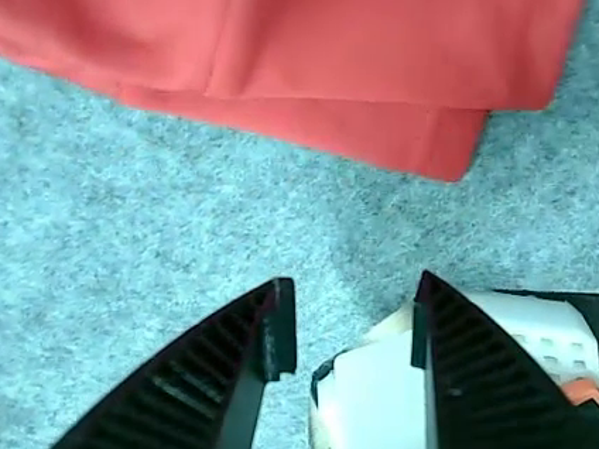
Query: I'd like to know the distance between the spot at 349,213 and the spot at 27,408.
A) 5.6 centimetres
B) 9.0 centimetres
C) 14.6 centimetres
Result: C
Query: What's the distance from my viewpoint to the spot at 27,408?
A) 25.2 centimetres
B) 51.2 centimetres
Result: A
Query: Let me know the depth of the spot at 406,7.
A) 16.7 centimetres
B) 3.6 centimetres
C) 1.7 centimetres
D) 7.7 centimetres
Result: A
